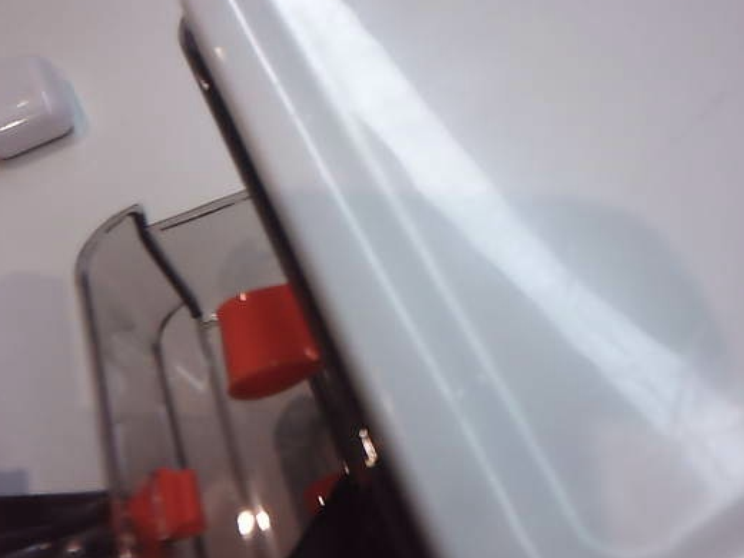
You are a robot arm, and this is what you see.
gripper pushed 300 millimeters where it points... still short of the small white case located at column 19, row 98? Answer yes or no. No
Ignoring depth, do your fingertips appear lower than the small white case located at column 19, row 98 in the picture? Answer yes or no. Yes
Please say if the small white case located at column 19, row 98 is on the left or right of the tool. left
